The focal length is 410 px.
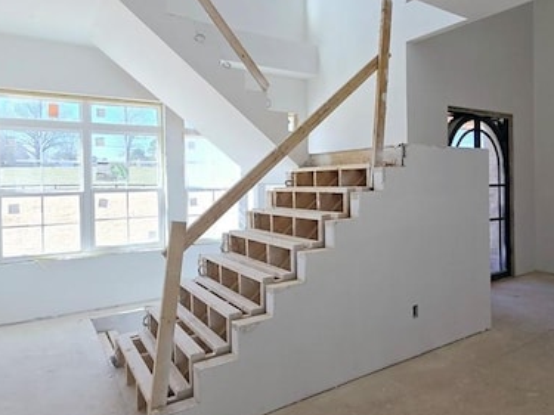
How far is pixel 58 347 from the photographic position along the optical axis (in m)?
3.61

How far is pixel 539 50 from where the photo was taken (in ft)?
18.4

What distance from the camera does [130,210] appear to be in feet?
15.9

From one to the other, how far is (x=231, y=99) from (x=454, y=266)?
2.41m

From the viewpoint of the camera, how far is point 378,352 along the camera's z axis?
308 cm

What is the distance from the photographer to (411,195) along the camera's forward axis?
320 cm

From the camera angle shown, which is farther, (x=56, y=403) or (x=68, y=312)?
(x=68, y=312)

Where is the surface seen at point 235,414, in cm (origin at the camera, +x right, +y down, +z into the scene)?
(-23, 116, 243)

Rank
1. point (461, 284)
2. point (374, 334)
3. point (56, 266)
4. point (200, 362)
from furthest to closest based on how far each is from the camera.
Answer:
1. point (56, 266)
2. point (461, 284)
3. point (374, 334)
4. point (200, 362)

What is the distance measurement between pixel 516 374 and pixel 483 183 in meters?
1.59

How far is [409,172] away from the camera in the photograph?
318 centimetres

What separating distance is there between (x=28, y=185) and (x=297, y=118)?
3422 mm

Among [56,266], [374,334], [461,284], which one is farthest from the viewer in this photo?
[56,266]

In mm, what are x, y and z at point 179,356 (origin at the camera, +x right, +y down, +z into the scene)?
(-622, 939, 2708)

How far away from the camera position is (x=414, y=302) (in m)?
3.28

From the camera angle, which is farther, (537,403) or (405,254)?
(405,254)

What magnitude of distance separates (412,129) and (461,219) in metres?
1.24

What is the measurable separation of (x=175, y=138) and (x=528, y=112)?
15.7 ft

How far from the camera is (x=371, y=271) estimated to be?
3003 millimetres

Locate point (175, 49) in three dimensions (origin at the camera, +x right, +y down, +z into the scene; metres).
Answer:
(-0.85, -1.33, 3.36)

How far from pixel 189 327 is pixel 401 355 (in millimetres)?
1592

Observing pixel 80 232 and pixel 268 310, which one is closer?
pixel 268 310

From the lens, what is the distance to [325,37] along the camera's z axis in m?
5.36
